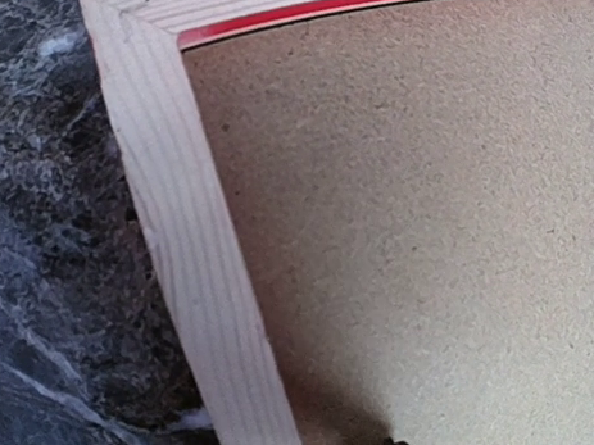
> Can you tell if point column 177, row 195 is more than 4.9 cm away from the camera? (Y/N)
Y
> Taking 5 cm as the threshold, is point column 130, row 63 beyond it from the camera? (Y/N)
Y
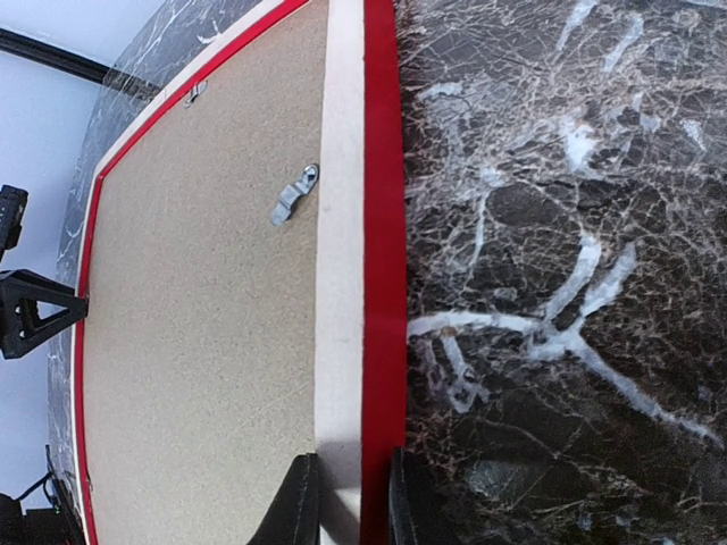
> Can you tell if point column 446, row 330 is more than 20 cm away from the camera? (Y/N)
N
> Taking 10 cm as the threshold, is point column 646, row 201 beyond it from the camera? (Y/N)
N
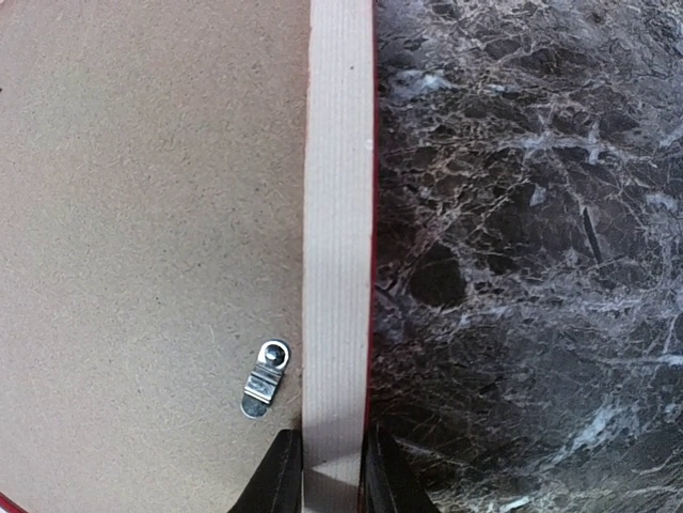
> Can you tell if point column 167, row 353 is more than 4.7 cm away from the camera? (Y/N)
Y
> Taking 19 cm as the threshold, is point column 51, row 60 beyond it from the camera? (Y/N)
N
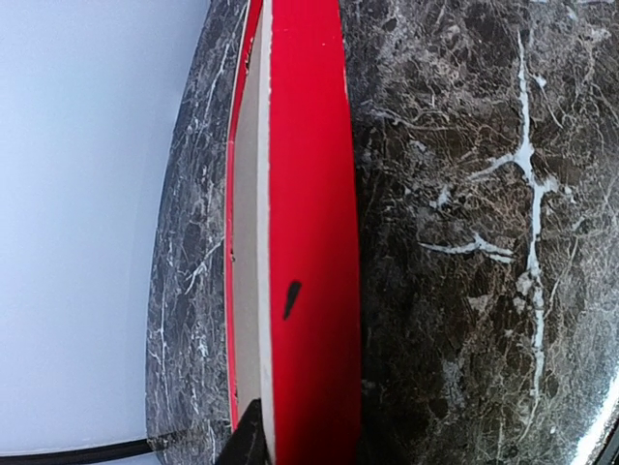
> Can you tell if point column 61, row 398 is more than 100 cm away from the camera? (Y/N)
N
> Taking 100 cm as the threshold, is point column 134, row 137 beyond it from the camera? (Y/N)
N
